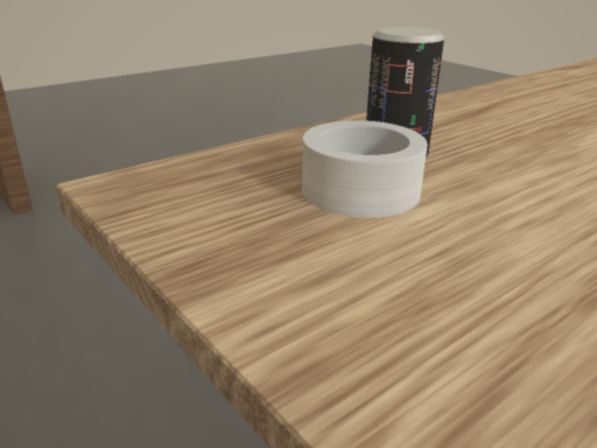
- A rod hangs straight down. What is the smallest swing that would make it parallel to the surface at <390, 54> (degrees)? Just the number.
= 0
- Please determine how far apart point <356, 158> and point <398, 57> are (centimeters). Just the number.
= 12.7
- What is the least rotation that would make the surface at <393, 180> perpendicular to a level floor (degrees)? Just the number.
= 0
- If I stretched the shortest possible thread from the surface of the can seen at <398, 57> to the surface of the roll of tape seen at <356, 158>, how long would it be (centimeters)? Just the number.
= 1.7
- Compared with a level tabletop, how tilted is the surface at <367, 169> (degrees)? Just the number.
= 90
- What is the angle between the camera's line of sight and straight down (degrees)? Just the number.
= 62
